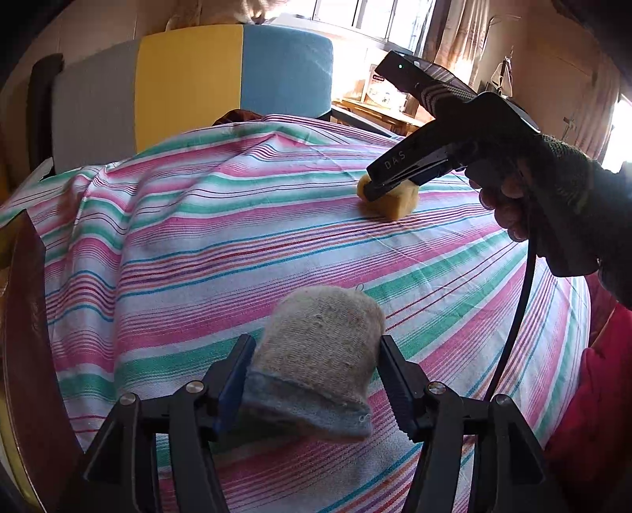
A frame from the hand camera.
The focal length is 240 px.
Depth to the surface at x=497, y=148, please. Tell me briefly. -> 96 mm or so.
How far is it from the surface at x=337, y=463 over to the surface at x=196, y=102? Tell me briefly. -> Estimated: 922 mm.
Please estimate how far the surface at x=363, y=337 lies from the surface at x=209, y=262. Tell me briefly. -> Best guess: 115 mm.
